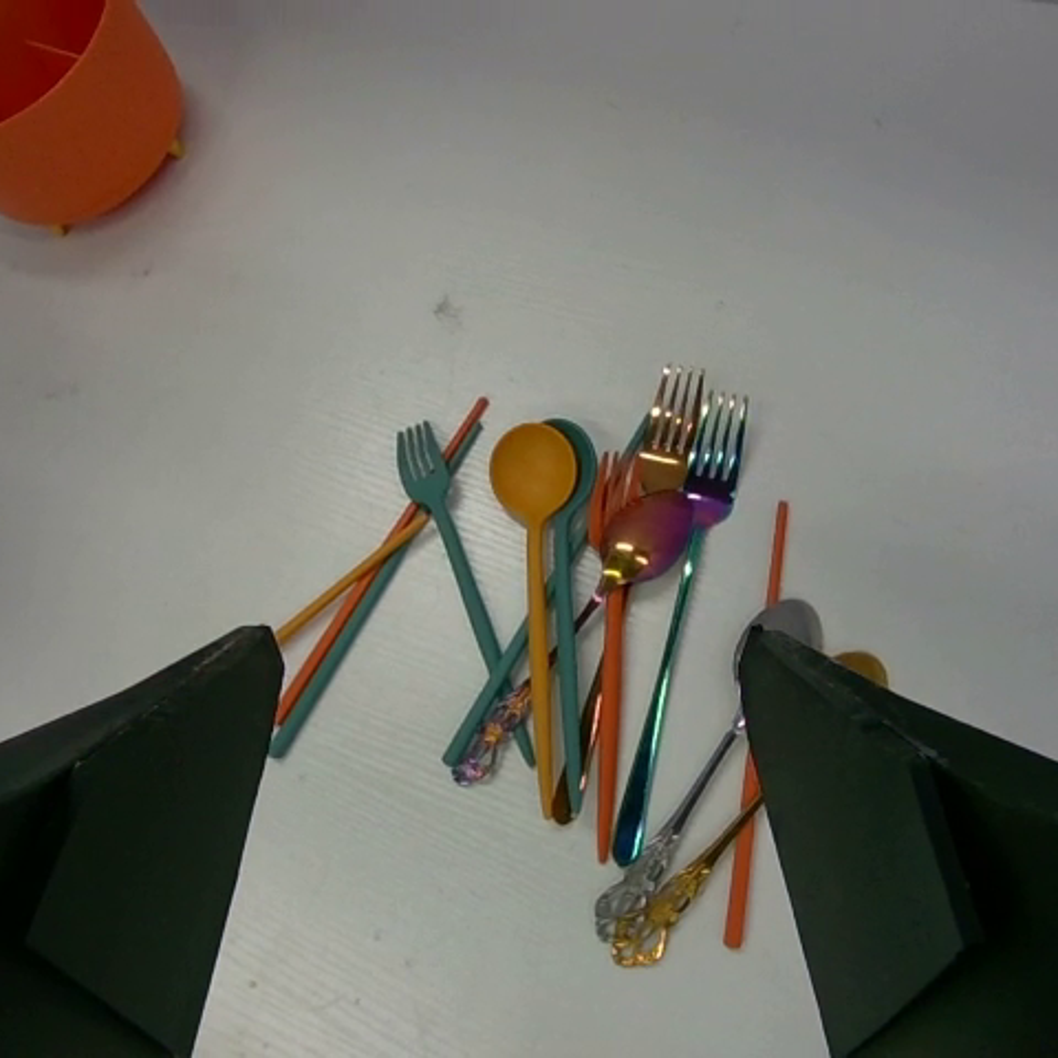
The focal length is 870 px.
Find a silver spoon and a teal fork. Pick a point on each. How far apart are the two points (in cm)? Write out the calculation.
Silver spoon: pixel (627, 898), depth ≈ 35.3 cm
Teal fork: pixel (426, 474), depth ≈ 42.1 cm
Difference across the image ≈ 19.7 cm
Depth difference = 42.1 − 35.3 = 6.8 cm
Straight-line distance = √(difference across the image² + depth difference²) = √(19.7² + 6.8²) = 20.8 cm
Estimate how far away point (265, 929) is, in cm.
38.1
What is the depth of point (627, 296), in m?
0.440
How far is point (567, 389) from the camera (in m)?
0.431
